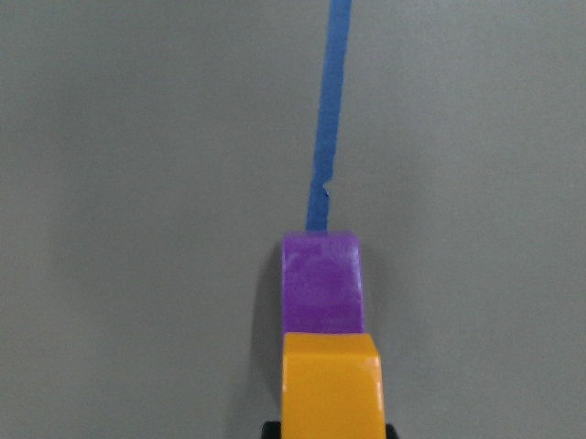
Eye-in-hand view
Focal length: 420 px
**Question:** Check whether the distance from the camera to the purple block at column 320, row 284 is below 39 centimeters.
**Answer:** Yes

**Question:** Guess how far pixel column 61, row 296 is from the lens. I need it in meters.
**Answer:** The camera is 0.198 meters from pixel column 61, row 296.

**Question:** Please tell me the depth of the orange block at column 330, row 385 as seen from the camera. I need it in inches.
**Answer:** Somewhere near 5.2 inches.

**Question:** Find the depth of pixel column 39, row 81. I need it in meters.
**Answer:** Estimated at 0.197 meters.

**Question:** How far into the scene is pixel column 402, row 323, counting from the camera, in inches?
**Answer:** The camera is 7.8 inches from pixel column 402, row 323.

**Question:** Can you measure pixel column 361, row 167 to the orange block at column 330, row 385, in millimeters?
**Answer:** It comes to 102 millimeters.

